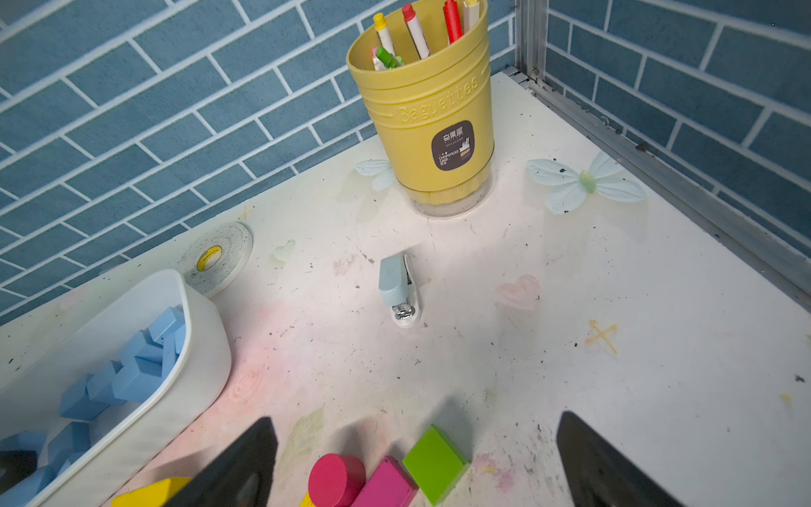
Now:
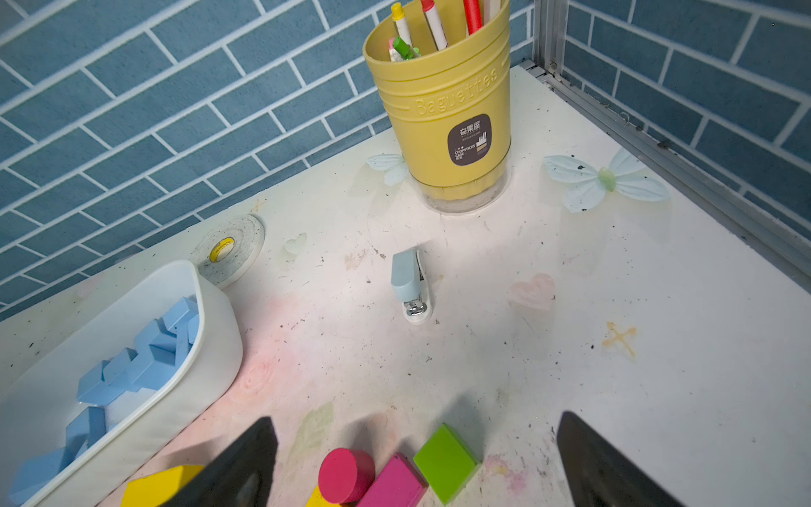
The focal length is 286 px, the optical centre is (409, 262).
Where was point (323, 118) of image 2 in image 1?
[310, 125]
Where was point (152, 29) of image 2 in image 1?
[135, 39]
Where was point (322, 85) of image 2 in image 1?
[309, 93]
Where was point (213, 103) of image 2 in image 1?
[198, 111]
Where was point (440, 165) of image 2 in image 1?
[425, 171]
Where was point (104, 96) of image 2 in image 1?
[86, 106]
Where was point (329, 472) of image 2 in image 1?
[319, 479]
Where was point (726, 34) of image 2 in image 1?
[694, 42]
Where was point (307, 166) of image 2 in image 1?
[295, 173]
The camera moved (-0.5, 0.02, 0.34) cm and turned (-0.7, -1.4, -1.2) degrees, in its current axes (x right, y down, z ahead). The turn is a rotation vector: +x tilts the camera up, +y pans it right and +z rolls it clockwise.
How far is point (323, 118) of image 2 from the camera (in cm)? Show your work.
In image 1: (310, 125)
Lens distortion: small, but non-square pixels can throw off triangulation
Depth: about 45.6 cm
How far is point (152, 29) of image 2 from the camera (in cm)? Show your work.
In image 1: (135, 39)
Lens distortion: small, but non-square pixels can throw off triangulation
Depth: about 33.6 cm
